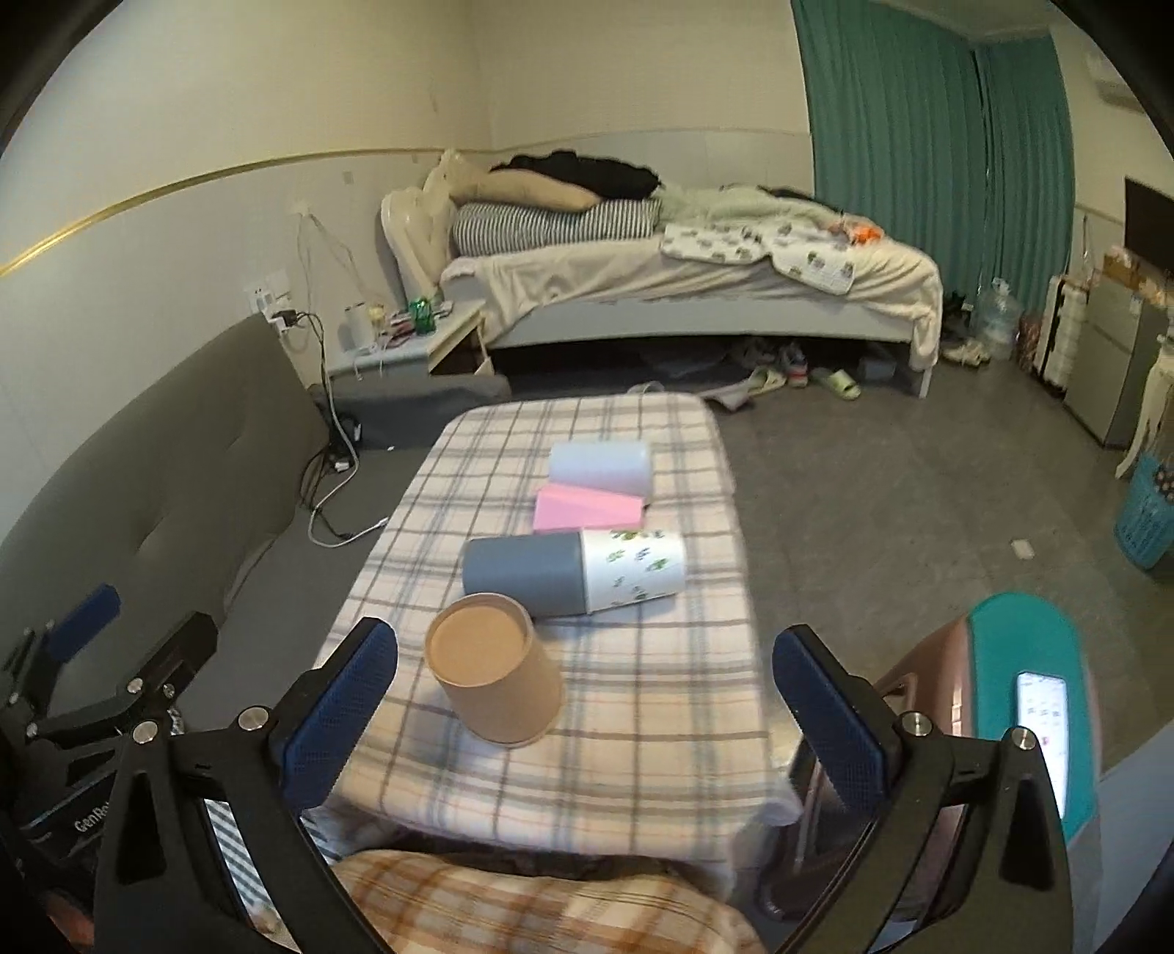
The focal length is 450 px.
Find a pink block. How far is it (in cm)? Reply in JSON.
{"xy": [564, 508], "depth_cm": 40.5}
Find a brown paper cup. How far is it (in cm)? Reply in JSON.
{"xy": [483, 650], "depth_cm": 27.2}
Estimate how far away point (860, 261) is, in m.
1.262
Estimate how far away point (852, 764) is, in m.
0.062
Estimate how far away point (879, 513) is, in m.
1.084
